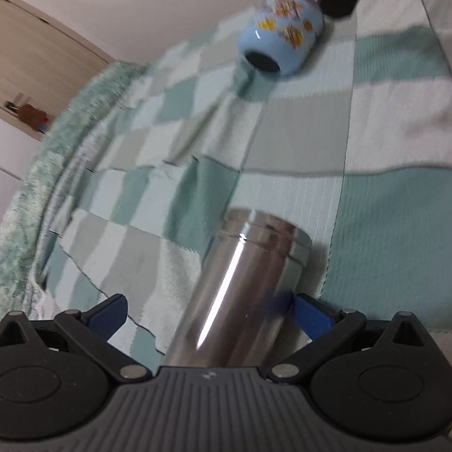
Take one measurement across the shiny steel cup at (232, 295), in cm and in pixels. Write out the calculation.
Actual size ~ 4.7 cm
Edge pixels: (197, 281), (283, 316)
Apparent size = sqrt((283 - 197)**2 + (316 - 281)**2) = 93 px
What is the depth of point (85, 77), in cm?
161.2
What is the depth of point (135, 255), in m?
0.293
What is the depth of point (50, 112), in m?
1.484
